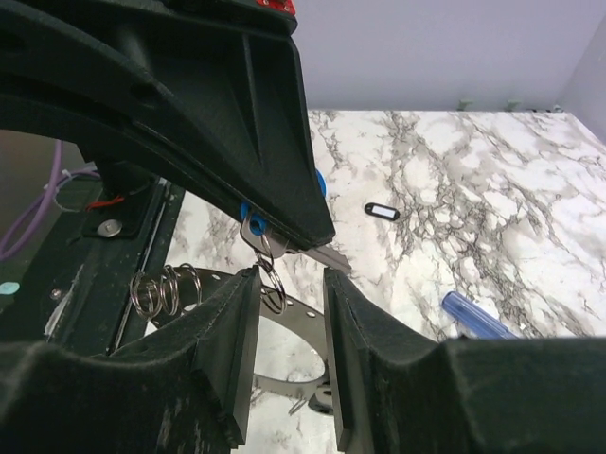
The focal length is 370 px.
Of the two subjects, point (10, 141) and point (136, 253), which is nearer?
point (136, 253)

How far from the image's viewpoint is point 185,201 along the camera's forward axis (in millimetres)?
519

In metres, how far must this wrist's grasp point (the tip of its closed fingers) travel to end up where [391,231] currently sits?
0.359

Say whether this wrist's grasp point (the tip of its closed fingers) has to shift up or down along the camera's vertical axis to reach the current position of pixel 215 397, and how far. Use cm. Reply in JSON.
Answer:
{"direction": "down", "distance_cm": 1.8}

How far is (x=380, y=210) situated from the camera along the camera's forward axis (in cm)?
51.1

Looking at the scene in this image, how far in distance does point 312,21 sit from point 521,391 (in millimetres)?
724

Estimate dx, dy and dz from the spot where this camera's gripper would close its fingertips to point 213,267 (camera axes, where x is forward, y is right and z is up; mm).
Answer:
(293, -104, -25)

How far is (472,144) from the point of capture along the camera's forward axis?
2.082 feet

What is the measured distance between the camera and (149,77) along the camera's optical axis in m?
0.101

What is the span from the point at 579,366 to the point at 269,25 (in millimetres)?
137

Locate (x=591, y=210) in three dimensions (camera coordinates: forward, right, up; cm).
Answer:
(52.4, 40.8, 2.8)

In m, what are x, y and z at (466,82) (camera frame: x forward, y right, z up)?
(0.736, 0.321, 0.294)

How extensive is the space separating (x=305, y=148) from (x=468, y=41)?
69.2cm

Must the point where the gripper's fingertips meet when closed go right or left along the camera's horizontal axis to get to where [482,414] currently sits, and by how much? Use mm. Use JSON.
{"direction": "right", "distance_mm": 20}

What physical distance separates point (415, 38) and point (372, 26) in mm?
83

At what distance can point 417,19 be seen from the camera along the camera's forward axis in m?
0.651

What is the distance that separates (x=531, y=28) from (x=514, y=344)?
838mm

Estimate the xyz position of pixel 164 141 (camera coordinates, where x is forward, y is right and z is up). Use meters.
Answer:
(0.118, -0.045, 0.028)

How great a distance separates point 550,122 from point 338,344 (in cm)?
78.2

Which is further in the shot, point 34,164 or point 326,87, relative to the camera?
point 326,87

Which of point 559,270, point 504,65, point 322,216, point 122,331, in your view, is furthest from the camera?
point 504,65

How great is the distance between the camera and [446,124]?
2.225 ft

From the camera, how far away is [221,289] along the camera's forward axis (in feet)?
0.383

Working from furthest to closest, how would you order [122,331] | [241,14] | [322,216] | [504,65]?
[504,65] → [122,331] → [322,216] → [241,14]

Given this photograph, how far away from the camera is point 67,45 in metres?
0.090

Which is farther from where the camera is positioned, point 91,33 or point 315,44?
point 315,44

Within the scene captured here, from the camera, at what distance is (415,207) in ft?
1.709
